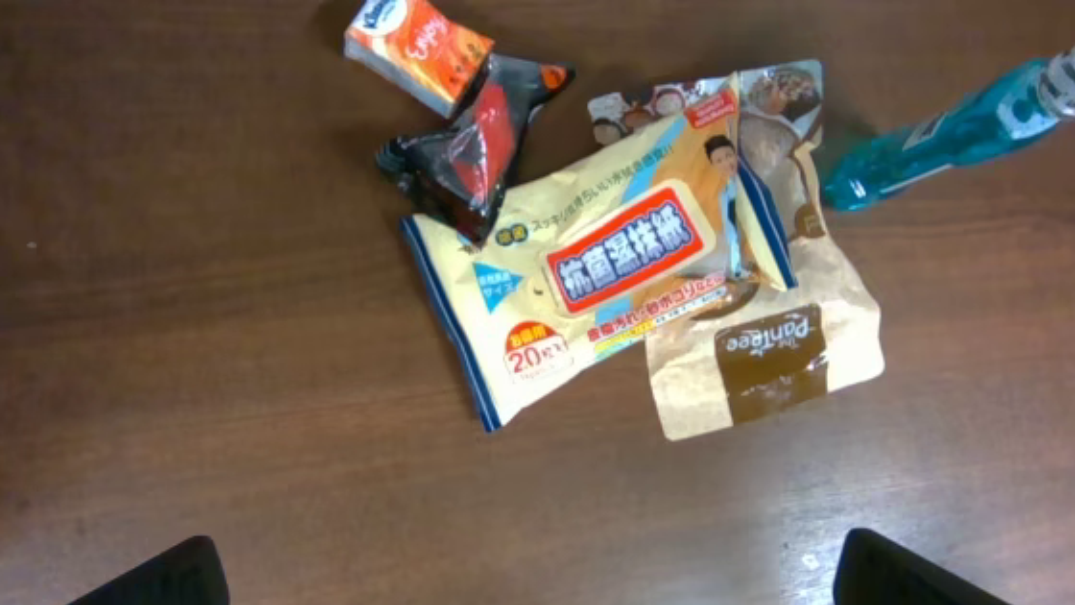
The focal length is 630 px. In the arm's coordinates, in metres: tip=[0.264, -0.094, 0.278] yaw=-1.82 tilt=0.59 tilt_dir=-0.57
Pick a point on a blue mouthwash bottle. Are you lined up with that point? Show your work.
Blue mouthwash bottle: pixel (1060, 87)
Where the gripper would land: (435, 448)
Error right in the image ≈ 0.288 m
Error up in the image ≈ 0.182 m
Image right, in the arm's axes = (cos(yaw), sin(yaw)) = (cos(-1.82), sin(-1.82)) = (-0.247, -0.969)
Image up, in the arm's axes = (-sin(yaw), cos(yaw)) = (0.969, -0.247)
Move = error right × image right + error up × image up = 0.288 × (-0.247, -0.969) + 0.182 × (0.969, -0.247) = (0.105, -0.324) m
New position = tip + move = (0.264, -0.094) + (0.105, -0.324) = (0.369, -0.418) m
Distance to move = √(0.105² + (-0.324)²) = 0.341 m
Lined up (within 0.02 m)? 0.341 ≥ 0.02, so no
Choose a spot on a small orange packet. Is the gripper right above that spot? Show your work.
Small orange packet: pixel (421, 48)
Where the gripper would land: (435, 448)
Error right in the image ≈ -0.015 m
Error up in the image ≈ 0.230 m
Image right, in the arm's axes = (cos(yaw), sin(yaw)) = (cos(-1.82), sin(-1.82)) = (-0.247, -0.969)
Image up, in the arm's axes = (-sin(yaw), cos(yaw)) = (0.969, -0.247)
Move = error right × image right + error up × image up = -0.015 × (-0.247, -0.969) + 0.230 × (0.969, -0.247) = (0.227, -0.042) m
New position = tip + move = (0.264, -0.094) + (0.227, -0.042) = (0.491, -0.136) m
Distance to move = √(0.227² + (-0.042)²) = 0.231 m
Lined up (within 0.02 m)? 0.231 ≥ 0.02, so no
